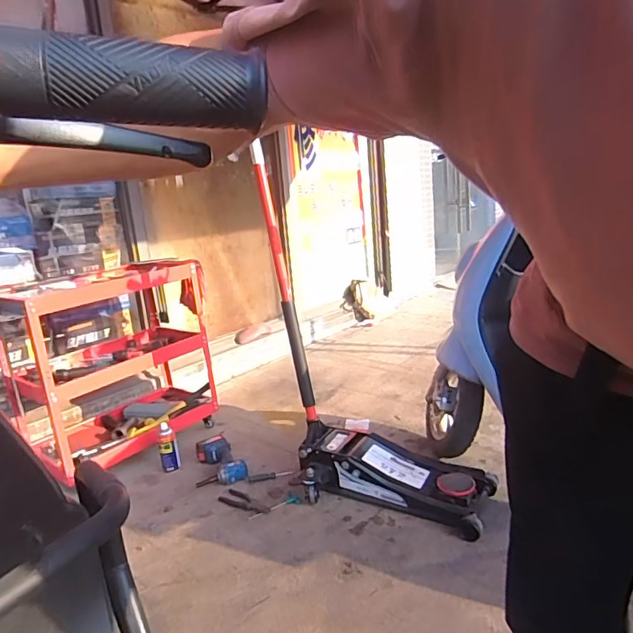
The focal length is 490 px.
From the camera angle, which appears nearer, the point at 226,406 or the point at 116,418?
the point at 116,418

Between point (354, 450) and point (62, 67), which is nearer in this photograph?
point (62, 67)

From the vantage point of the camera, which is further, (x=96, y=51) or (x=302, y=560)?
(x=302, y=560)

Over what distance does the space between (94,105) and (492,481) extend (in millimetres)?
1516

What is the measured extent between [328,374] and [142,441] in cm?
101.3

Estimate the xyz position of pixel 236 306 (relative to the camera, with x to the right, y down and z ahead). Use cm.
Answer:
(-45.2, -5.8, 274.8)

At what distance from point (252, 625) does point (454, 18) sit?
1.265 metres

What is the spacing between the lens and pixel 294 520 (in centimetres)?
147.5

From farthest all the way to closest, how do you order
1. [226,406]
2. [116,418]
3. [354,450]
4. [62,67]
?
[226,406], [116,418], [354,450], [62,67]

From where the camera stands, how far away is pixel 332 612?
1.154 m

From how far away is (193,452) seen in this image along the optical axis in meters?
1.959

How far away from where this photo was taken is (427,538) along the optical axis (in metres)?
1.341

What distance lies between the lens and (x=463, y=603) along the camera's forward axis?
112.6cm

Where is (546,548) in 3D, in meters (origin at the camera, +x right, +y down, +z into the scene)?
(0.288, 0.291, 0.613)

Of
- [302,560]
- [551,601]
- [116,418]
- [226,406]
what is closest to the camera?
[551,601]

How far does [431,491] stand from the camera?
56.07 inches

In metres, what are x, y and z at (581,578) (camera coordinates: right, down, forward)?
(0.319, 0.315, 0.588)

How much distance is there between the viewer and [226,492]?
1638 millimetres

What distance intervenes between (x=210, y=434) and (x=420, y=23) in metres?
1.998

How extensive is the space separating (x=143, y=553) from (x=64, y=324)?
1134 mm

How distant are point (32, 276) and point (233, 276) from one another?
3.260 feet

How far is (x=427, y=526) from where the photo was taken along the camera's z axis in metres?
1.385

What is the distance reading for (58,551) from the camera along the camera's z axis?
400 millimetres
